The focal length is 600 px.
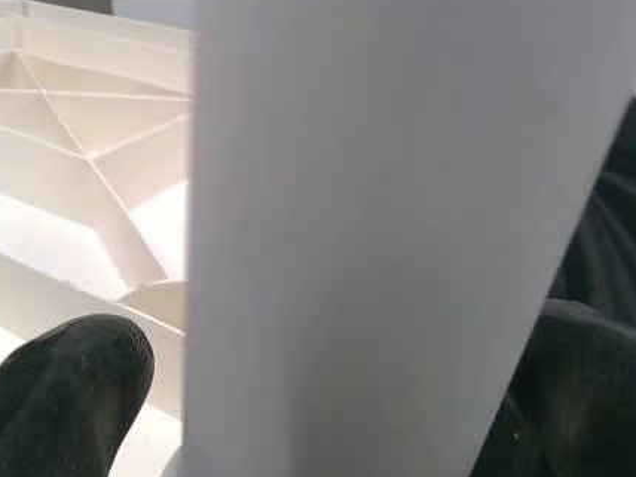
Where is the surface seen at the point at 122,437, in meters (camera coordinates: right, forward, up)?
(-0.029, 0.084, -0.029)

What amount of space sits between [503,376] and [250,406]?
0.027m

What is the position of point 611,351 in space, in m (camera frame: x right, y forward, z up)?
(0.036, 0.075, -0.014)

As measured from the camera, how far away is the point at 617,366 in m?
0.073

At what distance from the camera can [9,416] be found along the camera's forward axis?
0.199ft

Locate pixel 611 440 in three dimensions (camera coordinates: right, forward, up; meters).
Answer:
(0.034, 0.071, -0.023)

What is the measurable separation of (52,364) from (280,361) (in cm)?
3.1

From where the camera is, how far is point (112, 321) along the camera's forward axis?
9.0 centimetres

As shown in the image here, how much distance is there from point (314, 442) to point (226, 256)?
21 millimetres

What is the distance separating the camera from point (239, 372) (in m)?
0.060

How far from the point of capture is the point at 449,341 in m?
0.057

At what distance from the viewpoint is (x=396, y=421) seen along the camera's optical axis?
0.059m

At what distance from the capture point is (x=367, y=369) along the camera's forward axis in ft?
0.185

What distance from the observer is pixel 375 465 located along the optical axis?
61 millimetres

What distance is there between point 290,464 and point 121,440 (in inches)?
1.30

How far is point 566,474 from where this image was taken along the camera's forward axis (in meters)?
0.075

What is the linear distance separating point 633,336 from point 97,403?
68 millimetres
